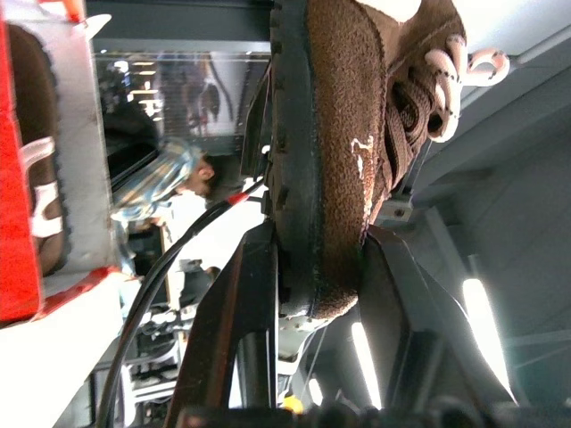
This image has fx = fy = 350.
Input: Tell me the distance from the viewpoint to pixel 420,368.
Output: 2.6 inches.
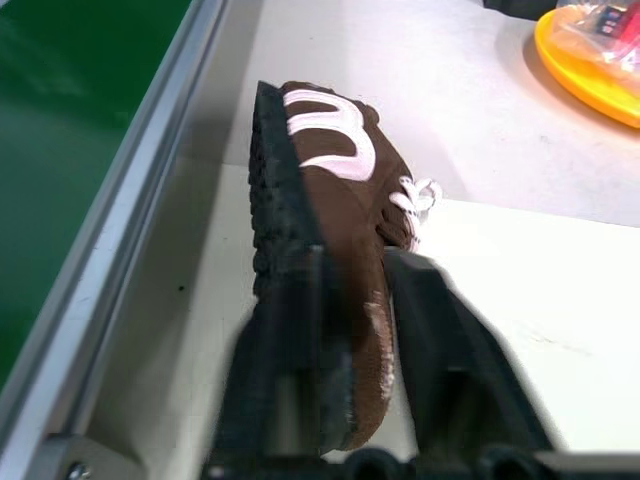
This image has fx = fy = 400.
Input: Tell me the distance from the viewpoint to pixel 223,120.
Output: 8.9 inches.
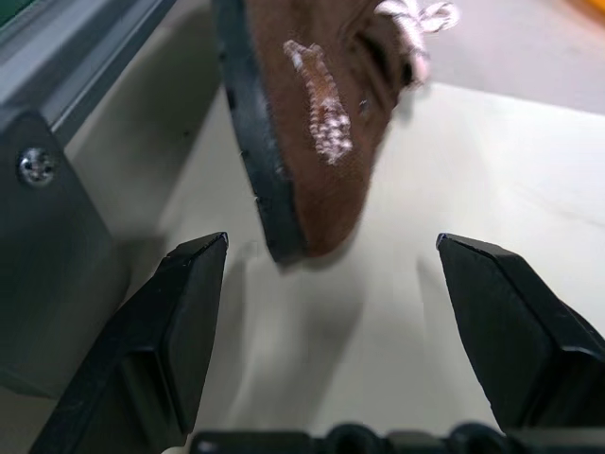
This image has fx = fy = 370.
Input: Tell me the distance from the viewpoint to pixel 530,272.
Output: 3.0 inches.
